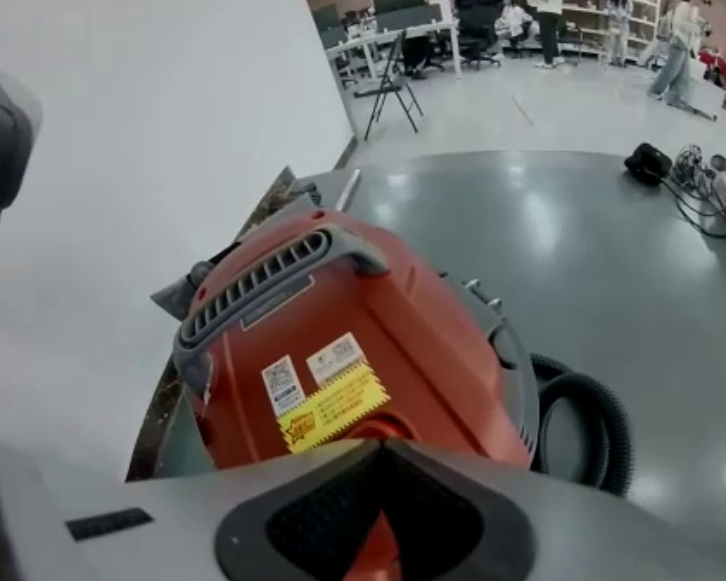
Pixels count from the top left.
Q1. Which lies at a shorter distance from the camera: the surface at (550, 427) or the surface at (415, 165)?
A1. surface at (550, 427)

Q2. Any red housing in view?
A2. Yes.

